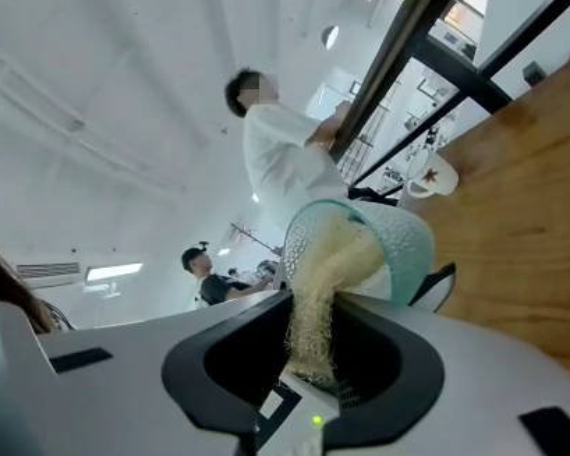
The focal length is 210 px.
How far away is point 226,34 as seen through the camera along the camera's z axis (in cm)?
242.0

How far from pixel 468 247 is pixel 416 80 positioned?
499.0cm

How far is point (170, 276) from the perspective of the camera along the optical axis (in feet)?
13.944

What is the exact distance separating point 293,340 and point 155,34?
331.4 cm

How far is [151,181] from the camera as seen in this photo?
3340 millimetres

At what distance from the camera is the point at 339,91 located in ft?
12.697

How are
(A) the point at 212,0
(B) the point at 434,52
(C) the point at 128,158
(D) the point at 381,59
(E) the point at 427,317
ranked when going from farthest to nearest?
(C) the point at 128,158 > (A) the point at 212,0 > (D) the point at 381,59 > (B) the point at 434,52 > (E) the point at 427,317

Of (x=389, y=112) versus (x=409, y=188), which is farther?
(x=389, y=112)

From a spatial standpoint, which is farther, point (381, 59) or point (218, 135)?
point (218, 135)

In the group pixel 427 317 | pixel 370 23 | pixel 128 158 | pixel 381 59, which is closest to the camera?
pixel 427 317

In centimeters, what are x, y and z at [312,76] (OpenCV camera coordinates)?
(53.2, -321.6, 371.7)

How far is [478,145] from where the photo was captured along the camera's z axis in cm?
30.5

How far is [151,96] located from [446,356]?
351.4 centimetres

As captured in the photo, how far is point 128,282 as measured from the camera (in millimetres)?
3869

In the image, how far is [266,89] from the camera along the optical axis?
0.832 meters

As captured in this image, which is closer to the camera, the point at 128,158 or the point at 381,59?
the point at 381,59

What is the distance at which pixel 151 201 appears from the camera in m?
3.546

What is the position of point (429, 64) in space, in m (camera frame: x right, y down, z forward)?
(0.322, -0.356, 0.313)

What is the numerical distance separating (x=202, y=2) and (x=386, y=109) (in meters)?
3.752

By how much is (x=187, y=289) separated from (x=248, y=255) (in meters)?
1.510

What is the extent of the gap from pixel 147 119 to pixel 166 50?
99.8 cm

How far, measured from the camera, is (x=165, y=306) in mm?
4369

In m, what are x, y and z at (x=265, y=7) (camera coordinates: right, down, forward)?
(-0.469, -3.670, 2.405)
